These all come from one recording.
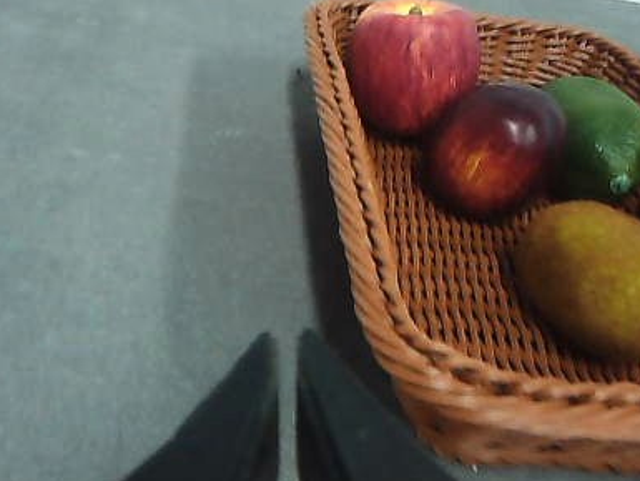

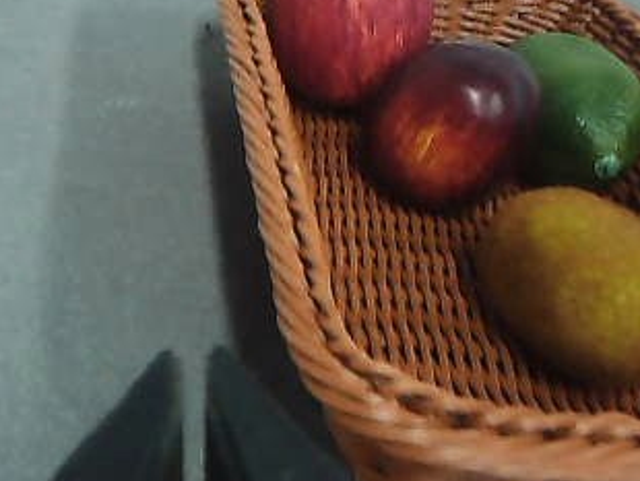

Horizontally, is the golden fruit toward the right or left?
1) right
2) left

1

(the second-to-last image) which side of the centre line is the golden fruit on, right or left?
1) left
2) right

2

